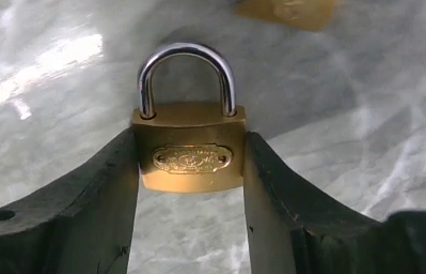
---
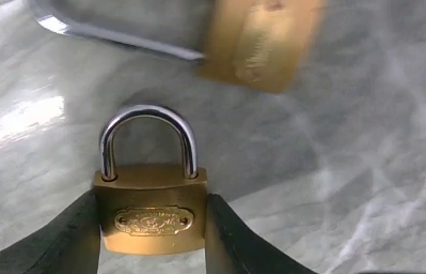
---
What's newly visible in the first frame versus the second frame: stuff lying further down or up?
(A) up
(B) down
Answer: B
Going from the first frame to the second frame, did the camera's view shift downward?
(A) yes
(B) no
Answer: B
